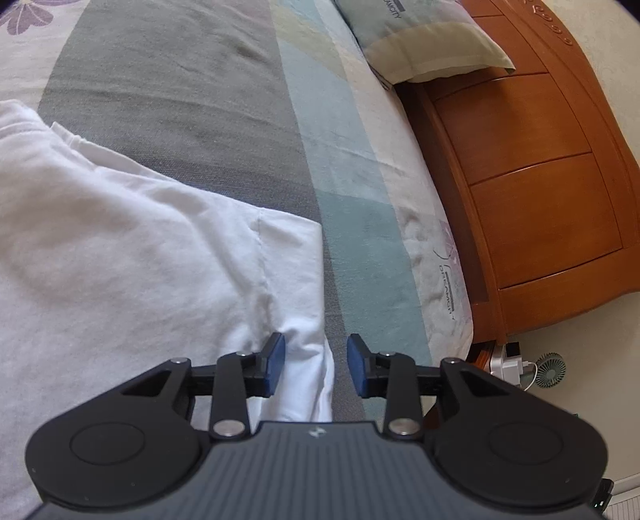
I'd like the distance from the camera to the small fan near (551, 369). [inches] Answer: It's 23 in away.
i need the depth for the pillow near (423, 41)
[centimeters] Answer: 49 cm.
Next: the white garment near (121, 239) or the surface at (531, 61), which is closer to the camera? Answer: Closer: the white garment near (121, 239)
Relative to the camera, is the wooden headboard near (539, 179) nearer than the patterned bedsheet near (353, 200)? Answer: nope
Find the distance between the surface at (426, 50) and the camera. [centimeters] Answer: About 51 cm.
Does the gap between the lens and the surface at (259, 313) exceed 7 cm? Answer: yep
